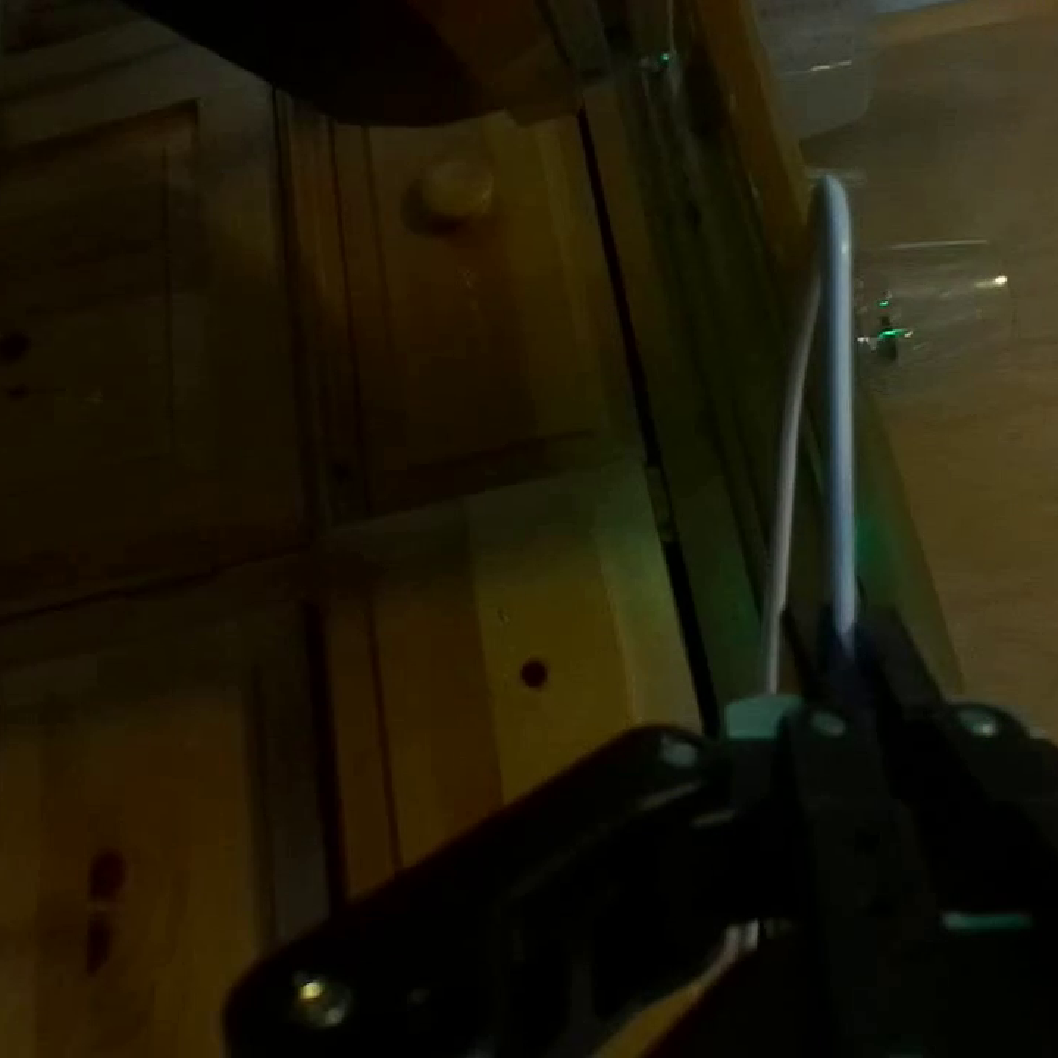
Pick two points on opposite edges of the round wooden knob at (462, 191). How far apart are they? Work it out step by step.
Actual span ≈ 4.4 cm
Edges: (418, 191), (492, 191)
Span in pixels = 492 - 418 = 74 px
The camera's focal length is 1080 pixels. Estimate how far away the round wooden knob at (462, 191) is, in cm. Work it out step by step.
Distance = focal length * actual span / span in pixels = 1080 * 4.4 / 74 = 64.2 cm
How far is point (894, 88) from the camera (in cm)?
106.3
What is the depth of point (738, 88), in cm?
58.4
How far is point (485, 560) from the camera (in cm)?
47.2
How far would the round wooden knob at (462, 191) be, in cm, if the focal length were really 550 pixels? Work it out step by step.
Distance = focal length * actual span / span in pixels = 550 * 4.4 / 74 = 32.7 cm
